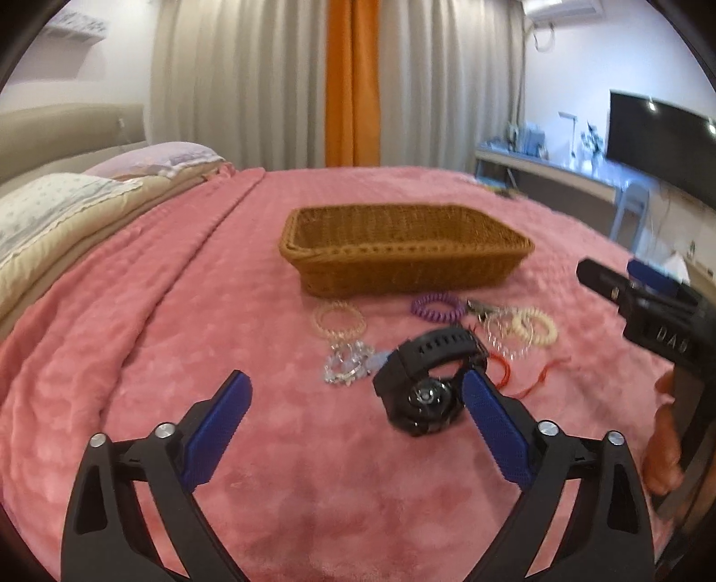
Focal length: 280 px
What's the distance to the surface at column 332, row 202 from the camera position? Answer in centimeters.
57.2 centimeters.

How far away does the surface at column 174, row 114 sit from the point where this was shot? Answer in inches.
54.0 inches, roughly.

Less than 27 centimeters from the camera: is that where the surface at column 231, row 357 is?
Yep.

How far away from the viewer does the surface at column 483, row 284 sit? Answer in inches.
About 11.2 inches from the camera.

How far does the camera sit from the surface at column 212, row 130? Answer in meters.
Looks like 1.525 meters.

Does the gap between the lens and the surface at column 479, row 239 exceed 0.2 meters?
Yep.

